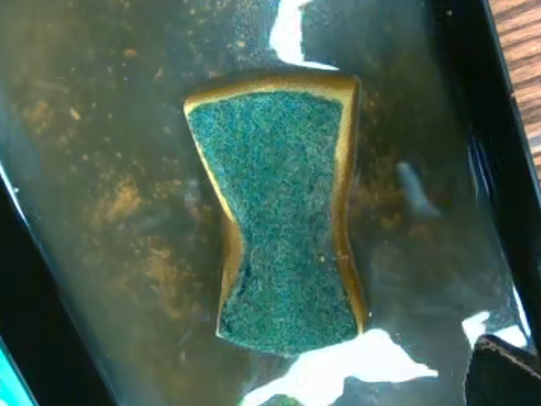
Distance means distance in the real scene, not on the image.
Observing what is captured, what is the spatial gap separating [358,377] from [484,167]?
0.321ft

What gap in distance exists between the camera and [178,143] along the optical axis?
18.5 cm

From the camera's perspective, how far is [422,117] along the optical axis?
0.17m

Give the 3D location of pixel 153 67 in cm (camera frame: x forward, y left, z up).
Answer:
(17.6, 4.3, 5.0)

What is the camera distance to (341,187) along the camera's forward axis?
0.16m

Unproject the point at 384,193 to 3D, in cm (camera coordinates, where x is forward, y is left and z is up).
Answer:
(18.0, -4.0, 0.4)

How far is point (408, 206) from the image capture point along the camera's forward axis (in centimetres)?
18.0

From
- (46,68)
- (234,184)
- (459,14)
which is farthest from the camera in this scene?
(46,68)

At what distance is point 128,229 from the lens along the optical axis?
0.20 metres

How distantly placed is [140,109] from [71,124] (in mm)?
30

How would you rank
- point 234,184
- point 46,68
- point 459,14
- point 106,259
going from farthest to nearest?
point 106,259
point 46,68
point 234,184
point 459,14

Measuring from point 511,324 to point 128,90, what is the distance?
166 mm

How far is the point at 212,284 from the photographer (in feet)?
0.66

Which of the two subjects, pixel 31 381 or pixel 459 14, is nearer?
pixel 459 14

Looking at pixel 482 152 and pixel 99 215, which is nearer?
pixel 482 152

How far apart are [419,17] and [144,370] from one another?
0.18 m

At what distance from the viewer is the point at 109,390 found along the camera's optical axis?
0.23 meters

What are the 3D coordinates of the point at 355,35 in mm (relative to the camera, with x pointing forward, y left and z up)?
(163, -28, 56)

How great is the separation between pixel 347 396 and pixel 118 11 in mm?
177

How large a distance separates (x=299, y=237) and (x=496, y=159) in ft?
0.21

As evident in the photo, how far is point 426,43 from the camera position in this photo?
0.16 meters

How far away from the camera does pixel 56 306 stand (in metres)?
0.21

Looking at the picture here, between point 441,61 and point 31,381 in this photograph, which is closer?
point 441,61
